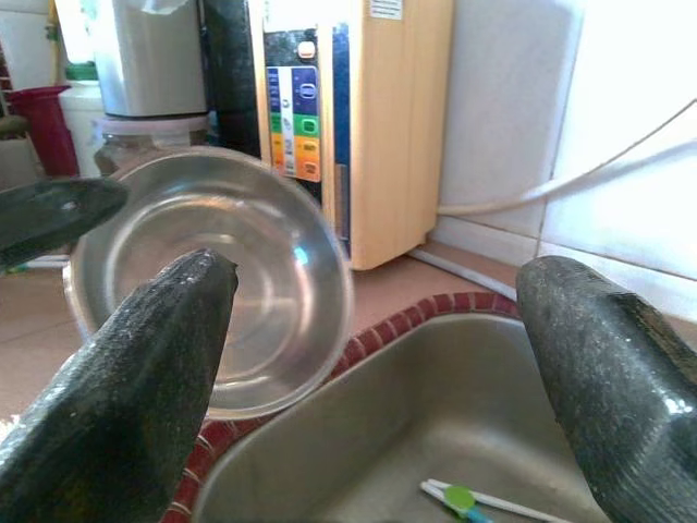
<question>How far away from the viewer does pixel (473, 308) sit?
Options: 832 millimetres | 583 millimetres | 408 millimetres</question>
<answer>408 millimetres</answer>
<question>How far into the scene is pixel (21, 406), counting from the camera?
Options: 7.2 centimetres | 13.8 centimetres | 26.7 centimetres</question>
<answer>26.7 centimetres</answer>
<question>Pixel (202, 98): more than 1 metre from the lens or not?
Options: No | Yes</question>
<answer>No</answer>
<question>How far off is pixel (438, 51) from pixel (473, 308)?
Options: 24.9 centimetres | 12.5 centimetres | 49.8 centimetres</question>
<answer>24.9 centimetres</answer>
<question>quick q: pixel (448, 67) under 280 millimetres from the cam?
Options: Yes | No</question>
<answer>No</answer>
